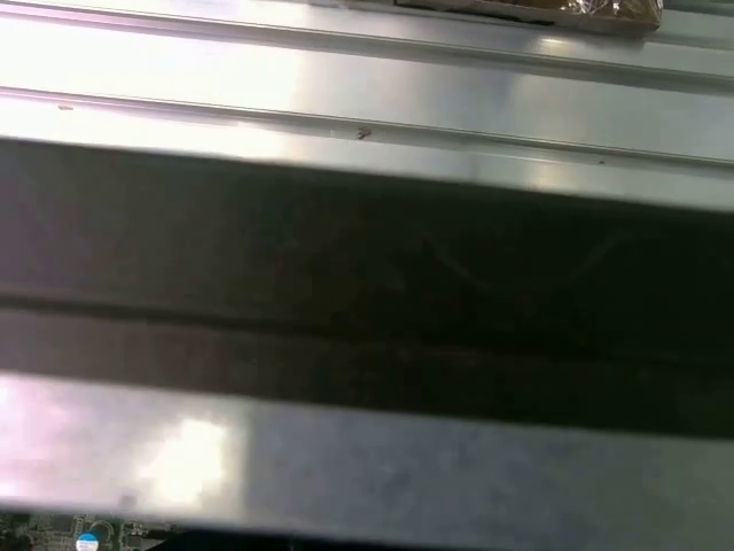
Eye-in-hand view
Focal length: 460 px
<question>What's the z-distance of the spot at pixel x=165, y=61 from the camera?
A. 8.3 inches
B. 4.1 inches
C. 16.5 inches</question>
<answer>A.</answer>
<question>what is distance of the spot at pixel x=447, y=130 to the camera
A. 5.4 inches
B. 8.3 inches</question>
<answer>B.</answer>
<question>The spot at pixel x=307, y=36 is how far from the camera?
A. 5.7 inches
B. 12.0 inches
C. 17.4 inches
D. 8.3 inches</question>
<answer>D.</answer>
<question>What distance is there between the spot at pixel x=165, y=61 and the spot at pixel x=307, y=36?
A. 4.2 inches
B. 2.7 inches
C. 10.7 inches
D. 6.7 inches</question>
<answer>B.</answer>
